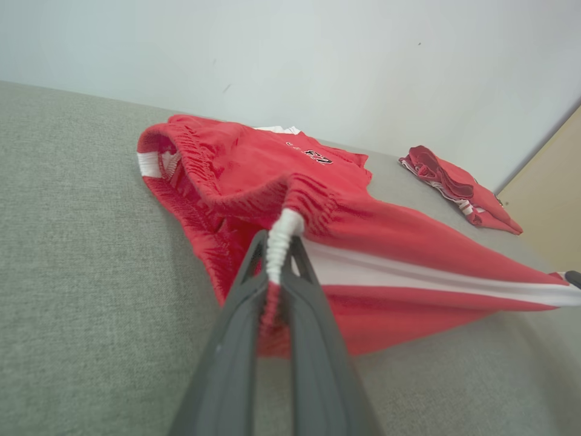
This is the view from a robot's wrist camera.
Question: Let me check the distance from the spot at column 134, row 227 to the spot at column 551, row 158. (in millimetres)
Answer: 1409 millimetres or so.

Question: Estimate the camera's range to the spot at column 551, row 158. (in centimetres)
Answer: Somewhere near 110.1 centimetres.

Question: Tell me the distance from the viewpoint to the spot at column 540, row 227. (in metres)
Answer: Estimated at 1.115 metres.

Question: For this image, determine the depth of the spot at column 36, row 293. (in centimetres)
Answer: It's 12.6 centimetres away.

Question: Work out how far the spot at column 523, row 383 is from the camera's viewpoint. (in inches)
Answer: That's 9.5 inches.

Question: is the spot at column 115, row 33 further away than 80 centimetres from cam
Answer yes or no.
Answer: No.

